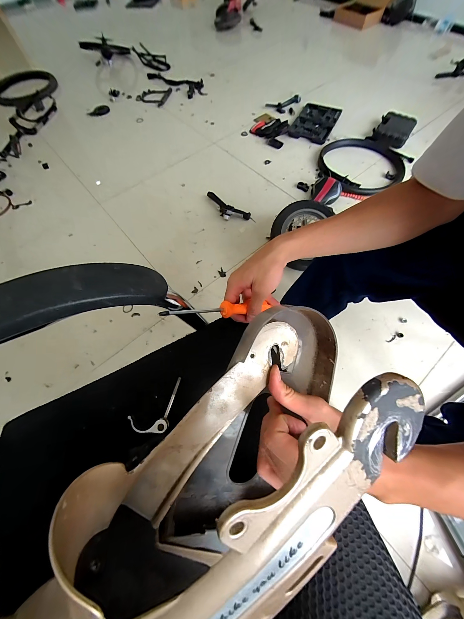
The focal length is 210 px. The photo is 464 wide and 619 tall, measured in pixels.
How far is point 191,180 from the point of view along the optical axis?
1.216 meters

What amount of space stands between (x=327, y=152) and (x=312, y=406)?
1.507 m

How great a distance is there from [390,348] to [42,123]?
250.9 cm

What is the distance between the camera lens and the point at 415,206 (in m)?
0.286

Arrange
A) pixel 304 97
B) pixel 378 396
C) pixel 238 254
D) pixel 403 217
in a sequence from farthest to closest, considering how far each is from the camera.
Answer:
1. pixel 304 97
2. pixel 238 254
3. pixel 403 217
4. pixel 378 396

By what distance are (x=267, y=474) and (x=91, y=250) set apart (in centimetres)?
123.2

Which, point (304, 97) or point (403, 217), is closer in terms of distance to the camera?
point (403, 217)

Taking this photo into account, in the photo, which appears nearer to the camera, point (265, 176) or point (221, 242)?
point (221, 242)

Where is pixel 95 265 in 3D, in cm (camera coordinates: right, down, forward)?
(-12.8, -4.1, 20.0)

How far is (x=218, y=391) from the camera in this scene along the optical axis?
0.205 m

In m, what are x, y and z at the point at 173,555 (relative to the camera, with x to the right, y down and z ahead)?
(-0.051, 0.214, 0.187)

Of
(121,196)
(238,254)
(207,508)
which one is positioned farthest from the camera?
(121,196)

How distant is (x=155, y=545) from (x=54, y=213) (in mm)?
1453

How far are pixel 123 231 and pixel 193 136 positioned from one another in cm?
86.1

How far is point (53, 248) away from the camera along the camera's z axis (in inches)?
39.51

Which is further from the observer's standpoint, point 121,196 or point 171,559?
point 121,196

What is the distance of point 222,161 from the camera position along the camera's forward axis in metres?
1.270

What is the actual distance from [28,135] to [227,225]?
1592 mm

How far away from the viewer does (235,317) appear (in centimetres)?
34.9

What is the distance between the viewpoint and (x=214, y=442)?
210mm

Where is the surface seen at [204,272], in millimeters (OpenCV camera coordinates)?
(-126, -169, 971)

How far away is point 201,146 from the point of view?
136.7 centimetres

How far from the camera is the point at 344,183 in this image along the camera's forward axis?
1102mm
